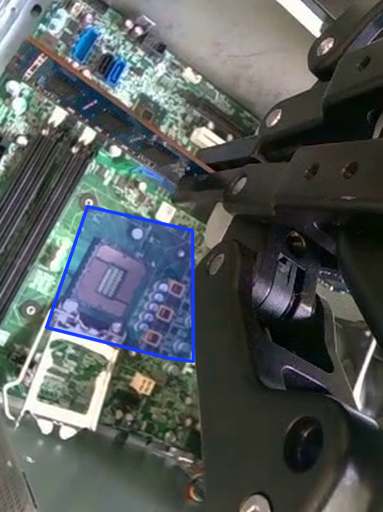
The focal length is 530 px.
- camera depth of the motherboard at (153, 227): 36.3 centimetres.
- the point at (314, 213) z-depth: 8.9 centimetres.
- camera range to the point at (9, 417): 31.0 centimetres.
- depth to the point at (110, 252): 34.9 centimetres.
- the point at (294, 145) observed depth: 11.7 centimetres.
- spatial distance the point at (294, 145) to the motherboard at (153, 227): 25.1 centimetres.
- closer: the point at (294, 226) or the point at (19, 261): The point at (294, 226).
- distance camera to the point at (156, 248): 36.6 centimetres.
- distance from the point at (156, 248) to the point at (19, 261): 9.1 centimetres.
